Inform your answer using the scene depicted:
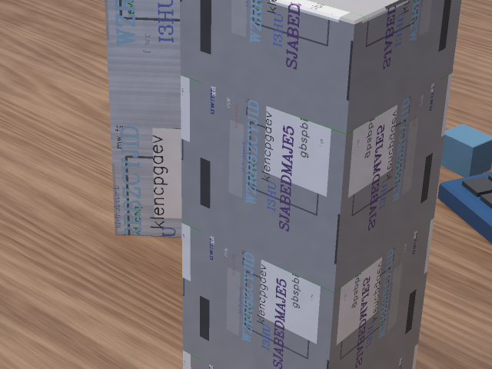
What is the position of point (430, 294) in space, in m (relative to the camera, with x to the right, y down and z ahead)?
(0.098, 0.058, 0.558)

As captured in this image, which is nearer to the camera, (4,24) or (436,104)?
(436,104)

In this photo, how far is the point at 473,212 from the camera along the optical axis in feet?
2.01

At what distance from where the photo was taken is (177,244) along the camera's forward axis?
596 mm

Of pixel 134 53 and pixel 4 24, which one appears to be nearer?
pixel 134 53

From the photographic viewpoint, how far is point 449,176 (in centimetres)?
67.4

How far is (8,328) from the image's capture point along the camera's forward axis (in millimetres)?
523

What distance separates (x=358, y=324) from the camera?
408 millimetres

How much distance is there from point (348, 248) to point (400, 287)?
0.06 m

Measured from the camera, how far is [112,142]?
574 millimetres

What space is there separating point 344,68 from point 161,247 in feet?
0.89

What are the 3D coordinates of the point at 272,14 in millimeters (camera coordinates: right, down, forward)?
(9, -57, 353)

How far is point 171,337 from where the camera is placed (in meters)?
0.52

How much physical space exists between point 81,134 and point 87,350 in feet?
0.78

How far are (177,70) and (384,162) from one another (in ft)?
0.65

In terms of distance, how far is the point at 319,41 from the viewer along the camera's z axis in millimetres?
345

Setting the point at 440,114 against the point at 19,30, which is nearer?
the point at 440,114

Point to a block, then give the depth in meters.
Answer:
[467,151], 0.665 meters
